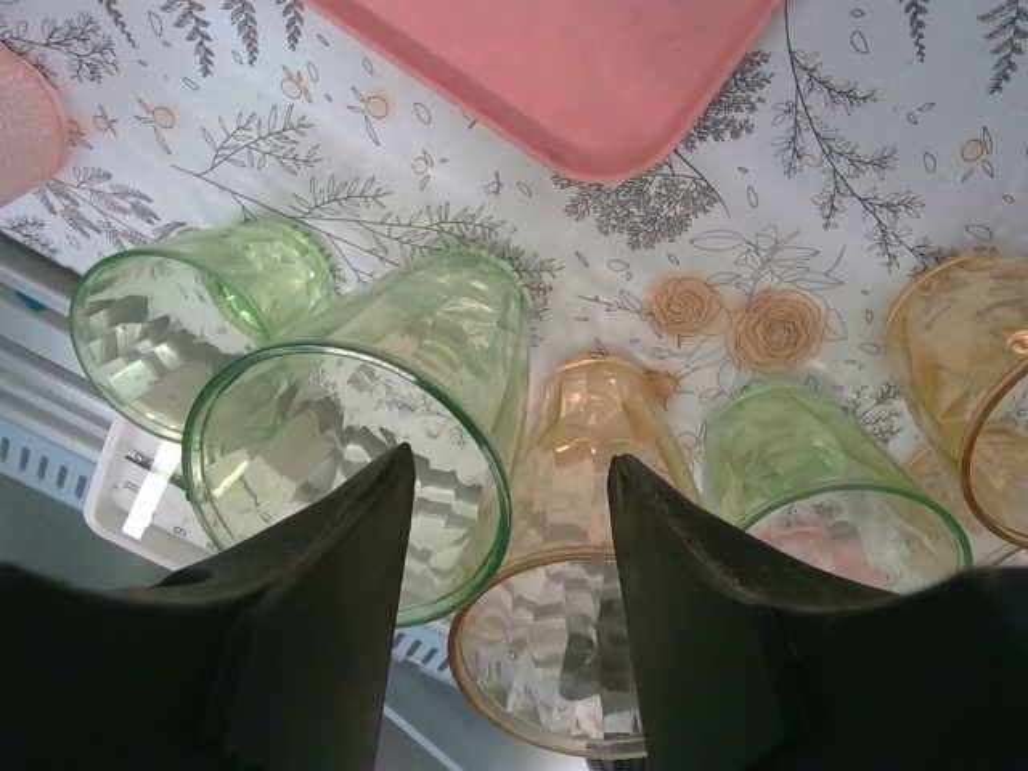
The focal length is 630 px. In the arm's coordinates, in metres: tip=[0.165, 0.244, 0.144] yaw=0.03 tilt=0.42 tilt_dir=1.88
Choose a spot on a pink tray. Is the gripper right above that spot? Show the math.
Pink tray: at (595, 84)
Spot straight below the gripper: (509, 464)
Gap right in the picture ≈ 0.013 m
Gap up in the picture ≈ 0.079 m
Picture right, in the arm's axes = (cos(yaw), sin(yaw)) = (cos(0.03), sin(0.03)) = (1.000, 0.030)
Picture up, in the arm's axes = (-sin(yaw), cos(yaw)) = (-0.030, 1.000)
Move = gap right × picture right + gap up × picture up = 0.013 × (1.000, 0.030) + 0.079 × (-0.030, 1.000) = (0.011, 0.079) m
New position = tip + move = (0.165, 0.244) + (0.011, 0.079) = (0.176, 0.323) m
Distance to move = √(0.011² + 0.079²) = 0.080 m
Lined up (within 0.02 m)? 0.080 ≥ 0.02, so no
